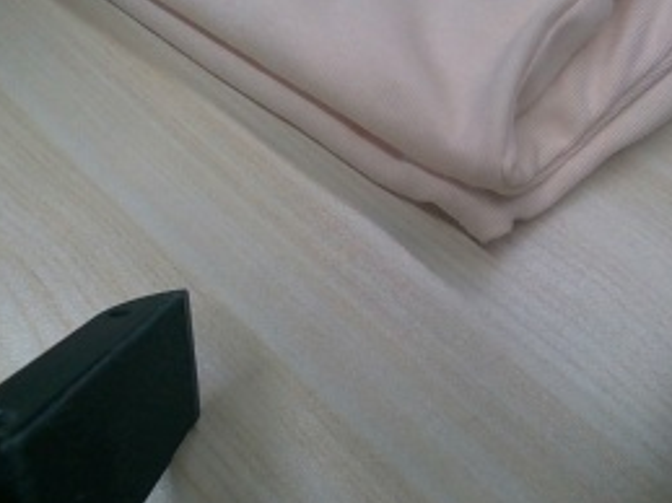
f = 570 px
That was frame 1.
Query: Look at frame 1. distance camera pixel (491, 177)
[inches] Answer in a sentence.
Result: The depth is 3.7 inches.
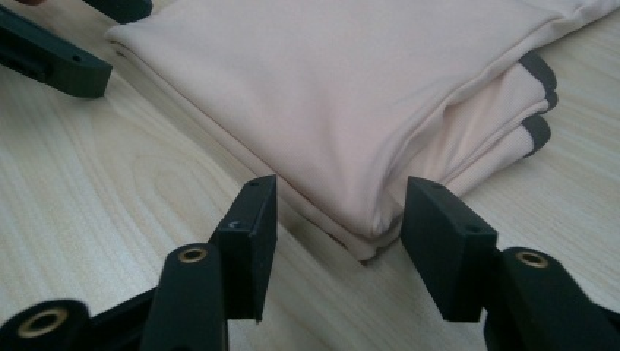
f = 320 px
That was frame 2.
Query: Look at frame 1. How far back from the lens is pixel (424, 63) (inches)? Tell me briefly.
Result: Roughly 4.1 inches from the viewpoint.
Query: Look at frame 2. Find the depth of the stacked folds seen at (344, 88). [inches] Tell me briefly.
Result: Approximately 4.8 inches.
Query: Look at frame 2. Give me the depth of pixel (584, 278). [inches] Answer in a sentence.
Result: It's 4.0 inches away.
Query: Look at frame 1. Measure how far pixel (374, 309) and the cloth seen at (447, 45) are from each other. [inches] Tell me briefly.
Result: Straight line: 1.9 inches.
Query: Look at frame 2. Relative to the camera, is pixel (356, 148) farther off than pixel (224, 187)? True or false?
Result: False.
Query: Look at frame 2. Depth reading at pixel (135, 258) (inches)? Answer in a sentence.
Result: Its depth is about 4.2 inches.
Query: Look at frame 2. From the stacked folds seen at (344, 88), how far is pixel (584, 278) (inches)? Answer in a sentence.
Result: They're about 4.0 inches apart.
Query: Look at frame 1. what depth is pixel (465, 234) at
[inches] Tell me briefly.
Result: Estimated at 4.3 inches.
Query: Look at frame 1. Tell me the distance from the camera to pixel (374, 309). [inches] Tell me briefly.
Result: 4.1 inches.
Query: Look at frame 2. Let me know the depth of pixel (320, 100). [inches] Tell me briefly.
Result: Looks like 4.6 inches.
